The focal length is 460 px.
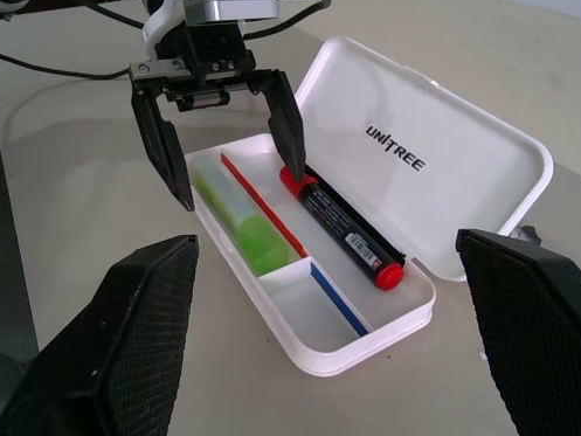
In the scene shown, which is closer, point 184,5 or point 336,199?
point 184,5

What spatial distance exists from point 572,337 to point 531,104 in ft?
1.488

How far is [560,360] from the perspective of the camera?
65 mm

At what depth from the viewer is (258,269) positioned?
28.2 cm

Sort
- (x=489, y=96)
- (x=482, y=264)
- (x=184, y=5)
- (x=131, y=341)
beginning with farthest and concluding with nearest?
(x=489, y=96), (x=184, y=5), (x=482, y=264), (x=131, y=341)

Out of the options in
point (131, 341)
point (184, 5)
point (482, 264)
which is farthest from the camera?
point (184, 5)

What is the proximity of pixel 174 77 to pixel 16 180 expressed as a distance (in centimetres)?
17.2

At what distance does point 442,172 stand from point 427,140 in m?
0.023

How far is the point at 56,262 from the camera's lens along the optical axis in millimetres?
295

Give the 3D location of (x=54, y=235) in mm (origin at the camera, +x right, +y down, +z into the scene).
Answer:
(-161, 12, 313)

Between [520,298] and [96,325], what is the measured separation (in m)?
0.067

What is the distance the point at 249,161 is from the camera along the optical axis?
375 mm

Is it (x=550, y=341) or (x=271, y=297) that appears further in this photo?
(x=271, y=297)

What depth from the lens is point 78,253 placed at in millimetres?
300

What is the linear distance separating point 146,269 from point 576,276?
0.225 feet

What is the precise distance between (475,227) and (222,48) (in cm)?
18.2

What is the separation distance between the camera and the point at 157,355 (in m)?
0.075

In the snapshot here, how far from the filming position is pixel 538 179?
0.786ft

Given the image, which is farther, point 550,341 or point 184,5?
point 184,5

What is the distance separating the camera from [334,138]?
33.9 cm

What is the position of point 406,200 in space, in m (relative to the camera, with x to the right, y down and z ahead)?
(0.074, -0.011, 0.294)

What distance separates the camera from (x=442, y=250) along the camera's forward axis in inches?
10.78

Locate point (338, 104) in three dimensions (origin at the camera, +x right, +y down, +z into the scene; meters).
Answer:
(0.035, -0.083, 0.336)
